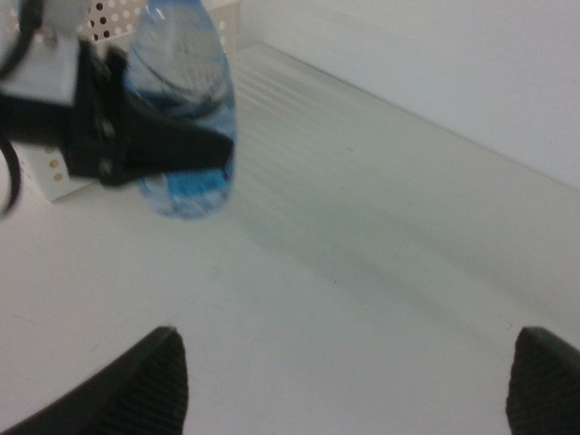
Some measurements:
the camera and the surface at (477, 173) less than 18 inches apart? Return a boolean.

False

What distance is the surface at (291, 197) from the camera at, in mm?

The camera is 557 millimeters from the surface at (291, 197).

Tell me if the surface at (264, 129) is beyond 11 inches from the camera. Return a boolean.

True

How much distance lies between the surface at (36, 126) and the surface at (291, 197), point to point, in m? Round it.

Just about 0.30 meters.

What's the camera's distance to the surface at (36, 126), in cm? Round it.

Estimated at 29 centimeters.

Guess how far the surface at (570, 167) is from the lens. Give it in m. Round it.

Close to 0.56 meters.

